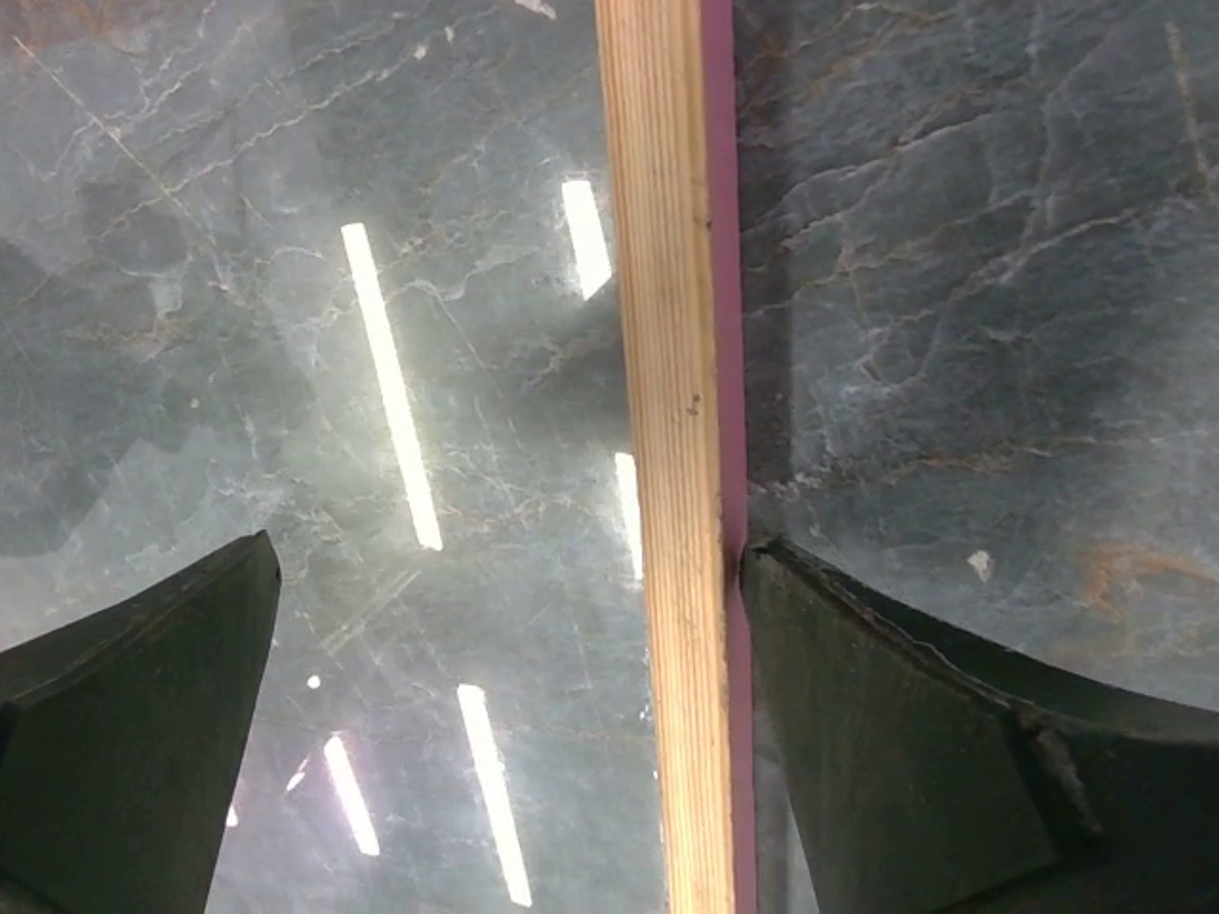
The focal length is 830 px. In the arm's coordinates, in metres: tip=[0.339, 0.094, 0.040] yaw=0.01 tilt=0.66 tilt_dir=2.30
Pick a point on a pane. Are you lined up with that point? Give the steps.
Pane: pixel (208, 229)
Spot straight below the gripper: (578, 483)
Error right in the picture ≈ -0.096 m
Error up in the picture ≈ 0.047 m
Picture right, in the arm's axes = (cos(yaw), sin(yaw)) = (cos(0.01), sin(0.01)) = (1.000, 0.010)
Picture up, in the arm's axes = (-sin(yaw), cos(yaw)) = (-0.010, 1.000)
Move = error right * picture right + error up * picture up = -0.096 * (1.000, 0.010) + 0.047 * (-0.010, 1.000) = (-0.096, 0.046) m
Target = tip + move = (0.339, 0.094) + (-0.096, 0.046) = (0.243, 0.140) m
Distance to move = sqrt((-0.096)^2 + 0.046^2) = 0.106 m
Lined up (within 0.02 m)? 0.106 >= 0.02, so no
